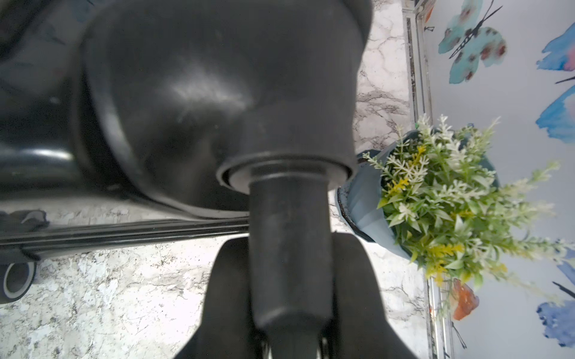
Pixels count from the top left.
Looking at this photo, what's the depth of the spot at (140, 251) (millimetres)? about 277 millimetres
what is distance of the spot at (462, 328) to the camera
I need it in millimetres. about 325 millimetres
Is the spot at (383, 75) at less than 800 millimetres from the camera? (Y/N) Y
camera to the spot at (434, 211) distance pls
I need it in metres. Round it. about 0.16 metres
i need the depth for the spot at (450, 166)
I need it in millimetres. about 160 millimetres
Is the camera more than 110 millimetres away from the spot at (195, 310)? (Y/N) Y
